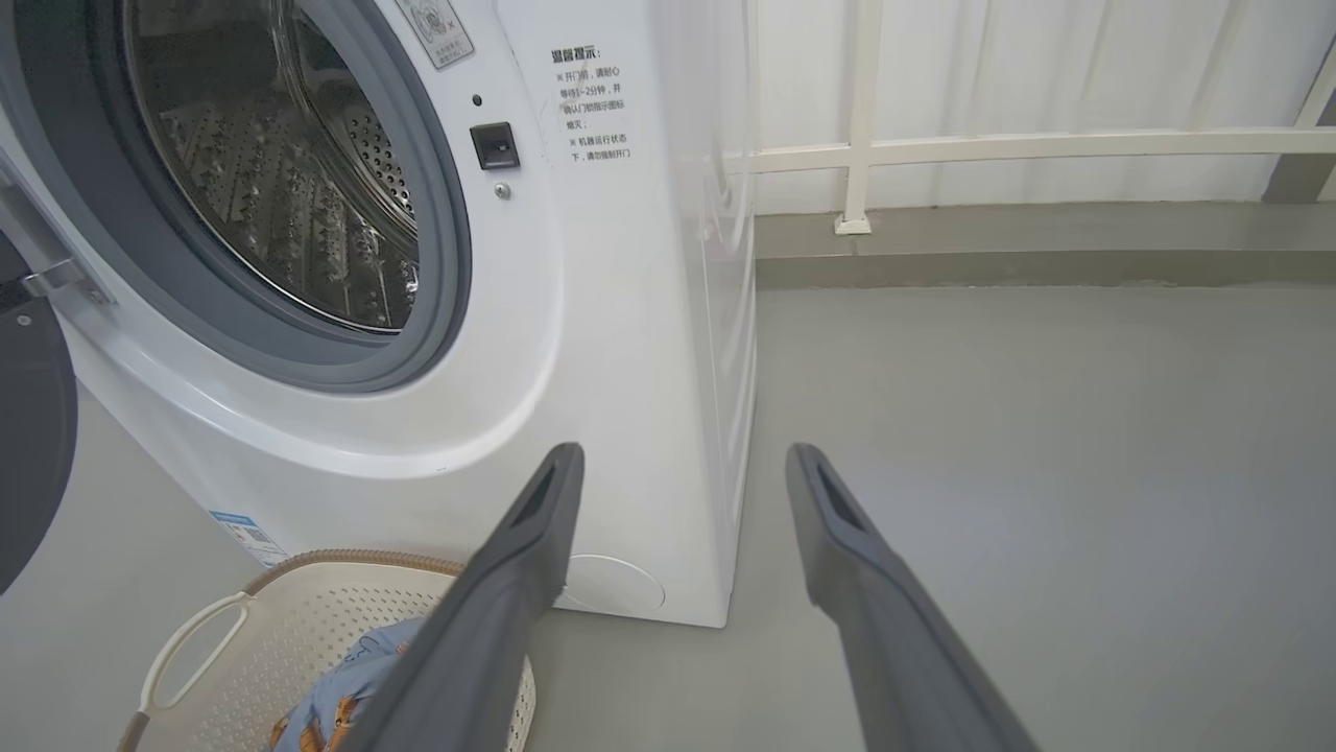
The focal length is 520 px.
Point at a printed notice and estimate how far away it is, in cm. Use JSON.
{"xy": [591, 92], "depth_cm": 21.6}
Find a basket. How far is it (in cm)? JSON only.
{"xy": [331, 593], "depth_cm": 49.2}
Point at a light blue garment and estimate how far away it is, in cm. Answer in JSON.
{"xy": [355, 677], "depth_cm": 39.6}
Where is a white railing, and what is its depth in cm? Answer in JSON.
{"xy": [1014, 149], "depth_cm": 87.6}
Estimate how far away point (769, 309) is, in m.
0.974
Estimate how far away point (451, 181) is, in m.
0.275
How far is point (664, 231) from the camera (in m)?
0.247
